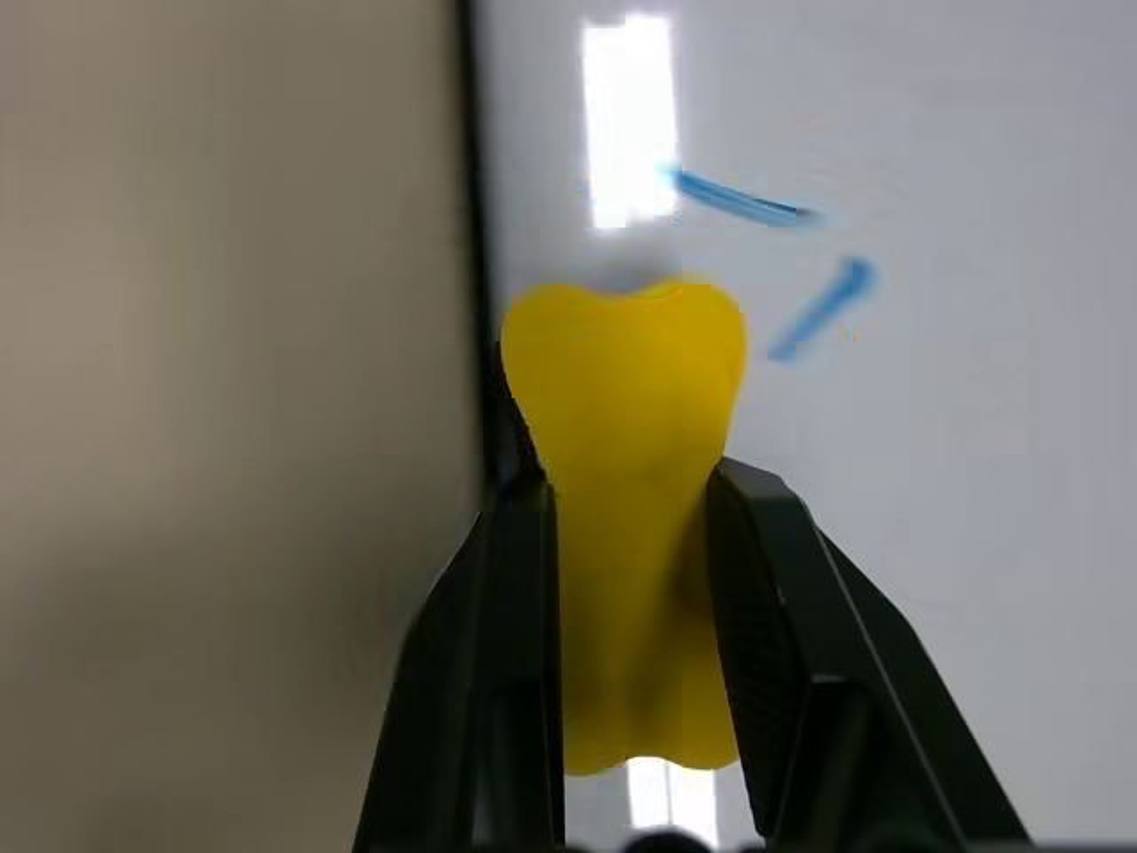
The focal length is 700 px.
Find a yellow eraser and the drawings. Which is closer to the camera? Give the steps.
Yellow eraser: pixel (624, 462), depth: about 8.9 cm
Drawings: pixel (825, 310), depth: about 11.7 cm
Compare the depths: 8.9 < 11.7
Answer: yellow eraser
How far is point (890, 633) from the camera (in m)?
0.065
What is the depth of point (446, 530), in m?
0.107
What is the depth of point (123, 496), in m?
0.092
